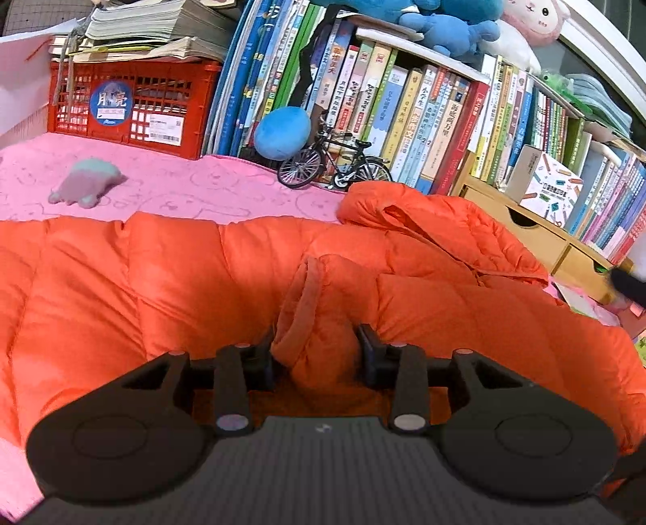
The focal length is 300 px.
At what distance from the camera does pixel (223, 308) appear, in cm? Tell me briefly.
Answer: Maybe 13 cm.
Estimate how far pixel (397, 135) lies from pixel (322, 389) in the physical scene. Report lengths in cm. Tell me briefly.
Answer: About 38 cm, straight-line.
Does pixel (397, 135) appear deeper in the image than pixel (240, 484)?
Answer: Yes.
